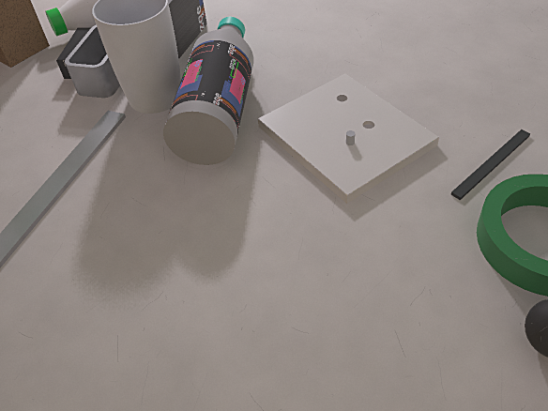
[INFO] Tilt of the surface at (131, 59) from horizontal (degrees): 88
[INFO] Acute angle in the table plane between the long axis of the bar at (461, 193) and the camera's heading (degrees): 52
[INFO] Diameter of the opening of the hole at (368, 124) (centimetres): 1.1
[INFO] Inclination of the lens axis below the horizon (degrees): 49
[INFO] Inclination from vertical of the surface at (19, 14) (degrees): 0
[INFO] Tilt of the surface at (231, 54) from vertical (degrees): 57
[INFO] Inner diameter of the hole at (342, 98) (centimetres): 1.1
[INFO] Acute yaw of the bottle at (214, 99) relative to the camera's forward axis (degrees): 11
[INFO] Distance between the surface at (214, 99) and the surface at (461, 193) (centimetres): 22.8
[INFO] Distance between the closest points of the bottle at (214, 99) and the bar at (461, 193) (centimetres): 19.4
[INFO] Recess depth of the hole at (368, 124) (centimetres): 0.5
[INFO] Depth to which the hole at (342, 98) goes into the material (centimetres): 0.8
